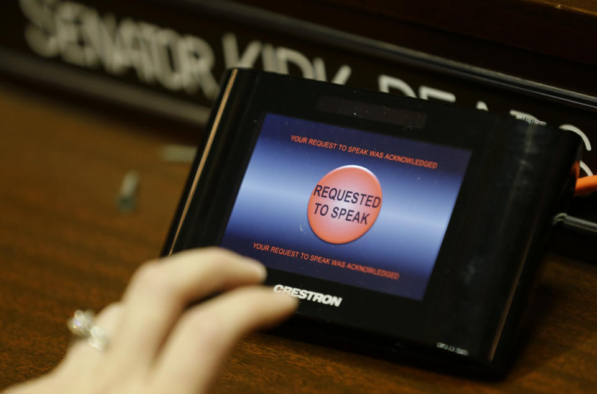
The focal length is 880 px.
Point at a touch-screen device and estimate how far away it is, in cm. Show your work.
Position in the image: (381, 212)
Opposite edges: (198, 160), (540, 259)
Apparent span = √((540 - 198)² + (259 - 160)²) = 356 px
Physical span ≈ 13.7 cm
Depth = focal length · physical span / apparent span = 880 · 13.7 / 356 = 33.9 cm
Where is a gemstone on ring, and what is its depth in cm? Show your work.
Position in the image: (87, 329)
Opposite edges: (74, 315), (105, 348)
Apparent span = √((105 - 74)² + (348 - 315)²) = 45 px
Physical span ≈ 1.5 cm
Depth = focal length · physical span / apparent span = 880 · 1.5 / 45 = 29.3 cm
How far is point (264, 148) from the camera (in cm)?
36.0
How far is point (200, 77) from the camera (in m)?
0.48
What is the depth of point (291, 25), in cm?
44.0
